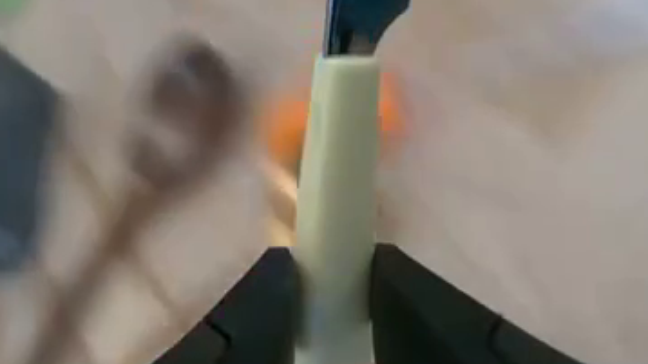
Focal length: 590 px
The yellow-handled knife at (335, 185) appears at a camera distance of 9.9 cm.
From where the picture was taken, point (471, 317) is about 7.7 cm away.
Point (212, 114) lies at roughly 27.8 cm from the camera.
From the lens, point (352, 125) is about 10.0 cm away.
In the real scene, point (451, 22) and the yellow-handled knife at (335, 185) are separated by 15.4 cm, point to point.
